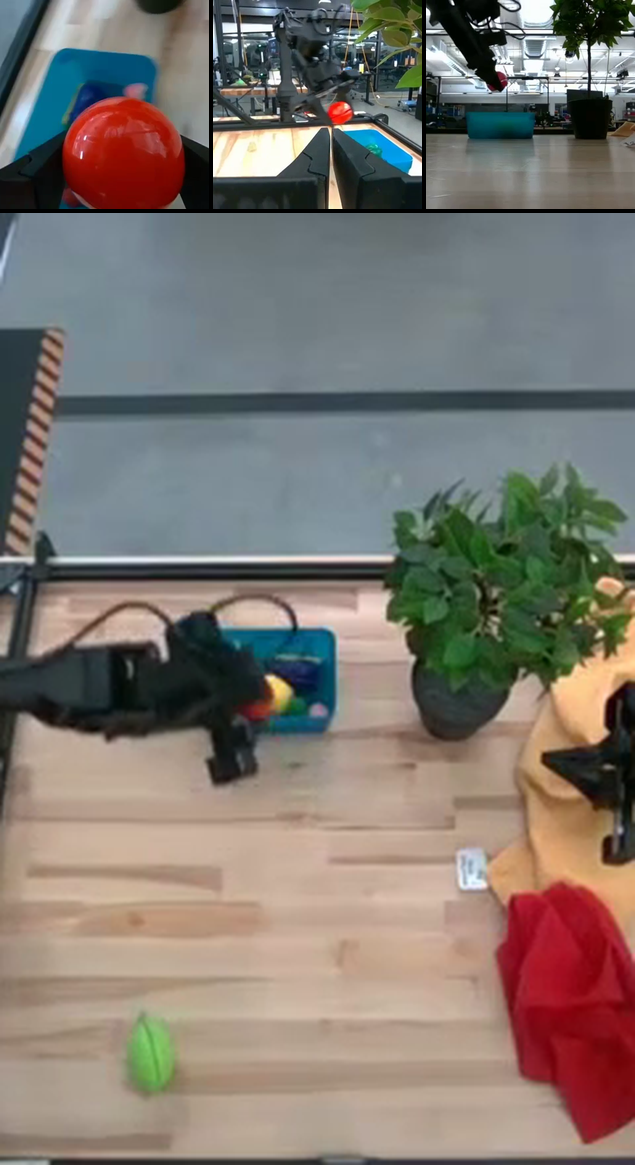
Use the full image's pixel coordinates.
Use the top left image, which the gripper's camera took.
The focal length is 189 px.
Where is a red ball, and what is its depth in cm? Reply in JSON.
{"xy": [123, 152], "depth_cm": 7.8}
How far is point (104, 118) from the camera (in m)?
0.09
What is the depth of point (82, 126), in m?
0.09
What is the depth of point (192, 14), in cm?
27.2
